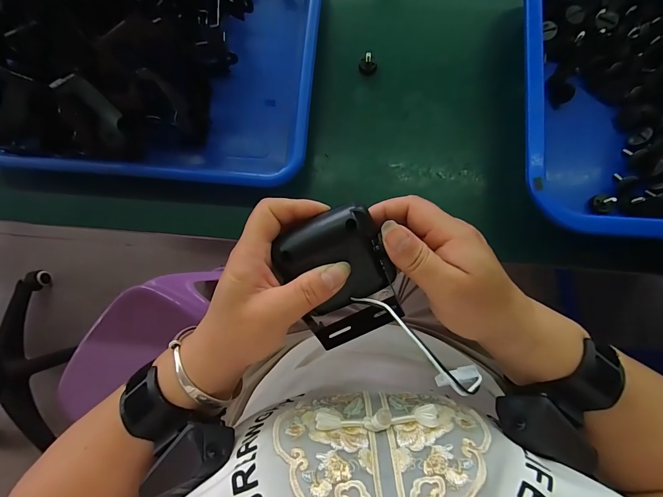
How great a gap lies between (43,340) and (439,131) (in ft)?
4.395

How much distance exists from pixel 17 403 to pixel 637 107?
1.485 m

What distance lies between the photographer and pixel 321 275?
20.1cm

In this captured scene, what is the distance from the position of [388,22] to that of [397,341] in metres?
0.338

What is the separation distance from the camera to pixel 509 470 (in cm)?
17.8

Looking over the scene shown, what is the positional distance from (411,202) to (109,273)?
4.540 feet

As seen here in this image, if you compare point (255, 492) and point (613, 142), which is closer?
point (255, 492)

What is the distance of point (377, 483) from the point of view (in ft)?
0.590

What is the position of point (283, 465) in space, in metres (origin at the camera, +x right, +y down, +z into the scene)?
(-0.027, 0.122, 0.185)

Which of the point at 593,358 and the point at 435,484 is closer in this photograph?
the point at 435,484

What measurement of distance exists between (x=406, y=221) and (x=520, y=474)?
15.4 centimetres

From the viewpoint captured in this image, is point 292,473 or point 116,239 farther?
point 116,239

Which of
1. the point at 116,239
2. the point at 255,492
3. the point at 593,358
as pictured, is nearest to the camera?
the point at 255,492

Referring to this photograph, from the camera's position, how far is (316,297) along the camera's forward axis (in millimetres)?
198

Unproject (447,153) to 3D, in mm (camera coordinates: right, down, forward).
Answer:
(103, -84, 291)

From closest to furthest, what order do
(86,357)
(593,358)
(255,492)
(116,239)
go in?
(255,492), (593,358), (86,357), (116,239)

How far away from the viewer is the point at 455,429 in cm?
20.1

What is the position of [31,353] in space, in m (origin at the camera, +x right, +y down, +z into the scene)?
(-0.911, 0.319, 0.997)

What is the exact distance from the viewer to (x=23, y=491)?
227 millimetres

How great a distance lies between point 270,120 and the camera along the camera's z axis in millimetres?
305

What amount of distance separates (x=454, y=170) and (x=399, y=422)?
0.208m

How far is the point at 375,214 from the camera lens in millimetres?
221

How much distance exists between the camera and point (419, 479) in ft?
0.588
